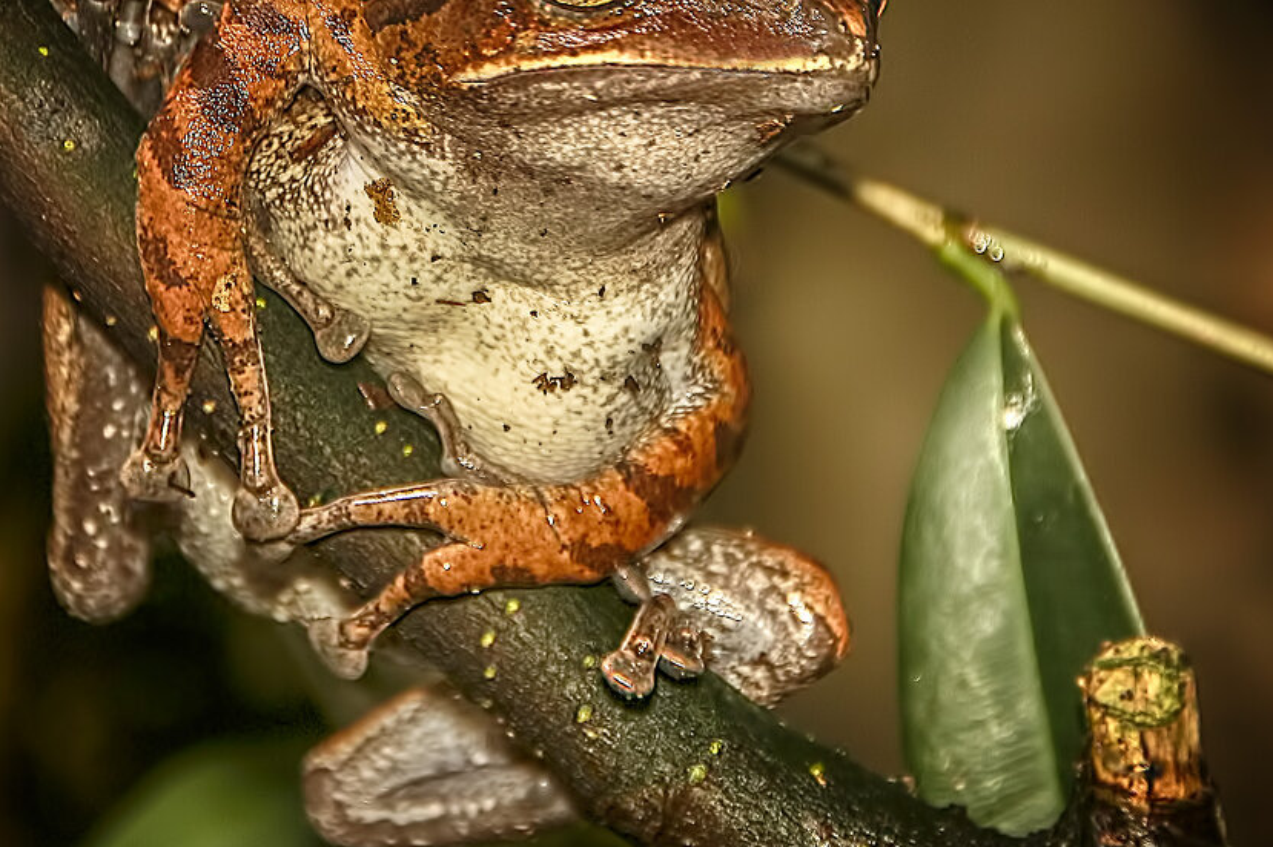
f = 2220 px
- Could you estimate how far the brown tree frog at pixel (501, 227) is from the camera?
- 16.2 cm
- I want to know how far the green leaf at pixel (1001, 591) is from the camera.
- 16.8 cm
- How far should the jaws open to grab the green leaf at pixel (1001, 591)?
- 1.7 cm
